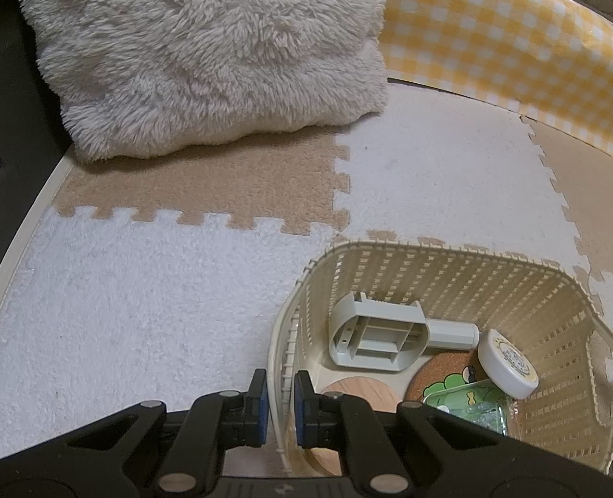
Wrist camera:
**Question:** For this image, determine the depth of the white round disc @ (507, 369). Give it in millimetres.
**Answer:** It's about 198 millimetres away.

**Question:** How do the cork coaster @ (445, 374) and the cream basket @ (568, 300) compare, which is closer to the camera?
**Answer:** The cream basket is closest.

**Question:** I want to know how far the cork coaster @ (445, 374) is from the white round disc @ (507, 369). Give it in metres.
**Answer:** Straight line: 0.05 metres.

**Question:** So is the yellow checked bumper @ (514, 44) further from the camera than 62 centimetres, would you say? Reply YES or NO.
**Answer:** NO

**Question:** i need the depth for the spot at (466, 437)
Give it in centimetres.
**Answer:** 7 centimetres or so.

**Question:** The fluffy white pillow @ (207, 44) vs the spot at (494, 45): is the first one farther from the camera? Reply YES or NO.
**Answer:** NO

